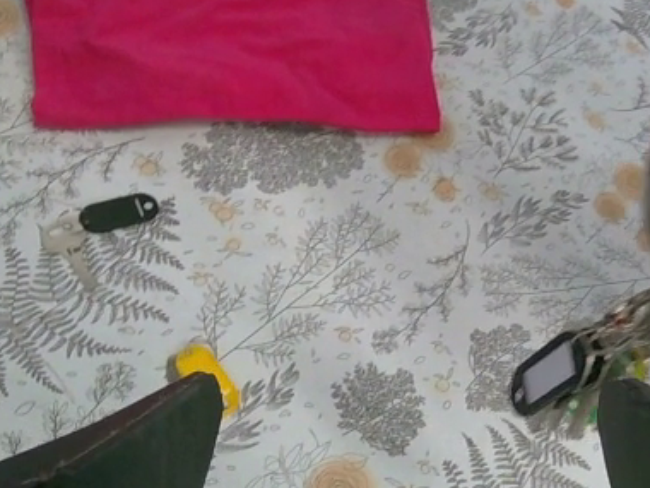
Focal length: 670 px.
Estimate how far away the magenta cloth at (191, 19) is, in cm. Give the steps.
Actual span ≈ 29.5 cm
Opposite edges: (29, 17), (427, 22)
Apparent span = √((427 − 29)² + (22 − 17)²) = 398 px
Depth = focal length × actual span ÷ apparent span = 670 × 29.5 ÷ 398 = 49.7 cm
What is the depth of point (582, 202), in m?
0.542
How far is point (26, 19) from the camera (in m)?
0.471
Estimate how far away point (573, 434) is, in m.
0.453
